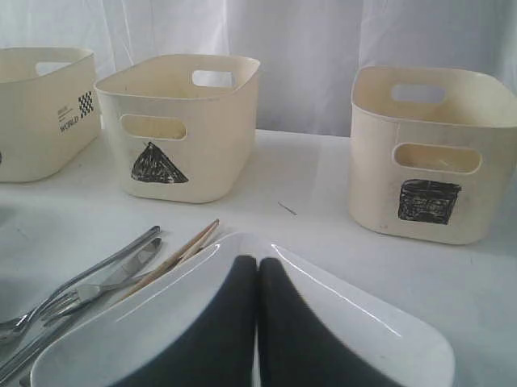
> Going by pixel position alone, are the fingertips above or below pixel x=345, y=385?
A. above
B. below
A
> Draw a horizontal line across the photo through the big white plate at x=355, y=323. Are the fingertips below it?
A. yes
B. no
B
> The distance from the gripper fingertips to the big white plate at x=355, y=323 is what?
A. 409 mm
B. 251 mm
B
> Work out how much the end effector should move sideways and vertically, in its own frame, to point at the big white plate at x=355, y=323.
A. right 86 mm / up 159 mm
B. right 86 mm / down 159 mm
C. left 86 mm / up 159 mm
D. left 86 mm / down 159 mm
B
